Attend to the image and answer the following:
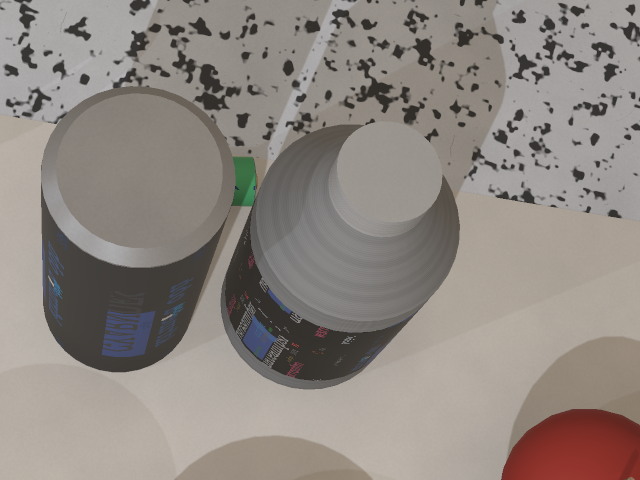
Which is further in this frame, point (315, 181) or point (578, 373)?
point (578, 373)

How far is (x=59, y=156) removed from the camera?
1.253 feet

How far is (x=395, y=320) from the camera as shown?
432 millimetres

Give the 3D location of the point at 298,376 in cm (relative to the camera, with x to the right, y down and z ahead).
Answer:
(-0.7, 4.8, 49.4)

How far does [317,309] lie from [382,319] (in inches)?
0.78

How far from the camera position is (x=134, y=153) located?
0.386 meters

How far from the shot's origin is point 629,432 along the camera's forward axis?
475 mm

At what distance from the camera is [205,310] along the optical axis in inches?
20.27

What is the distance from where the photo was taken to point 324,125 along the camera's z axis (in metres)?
0.547

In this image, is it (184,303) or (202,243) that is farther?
(184,303)

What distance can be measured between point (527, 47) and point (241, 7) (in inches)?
4.59

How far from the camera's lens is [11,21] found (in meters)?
0.537

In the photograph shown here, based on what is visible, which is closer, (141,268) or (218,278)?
(141,268)

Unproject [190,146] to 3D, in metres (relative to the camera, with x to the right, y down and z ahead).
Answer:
(-0.036, -0.026, 0.389)

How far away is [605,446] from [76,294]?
18.0cm

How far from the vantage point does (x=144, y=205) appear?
0.382 meters

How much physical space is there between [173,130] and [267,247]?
0.171 feet

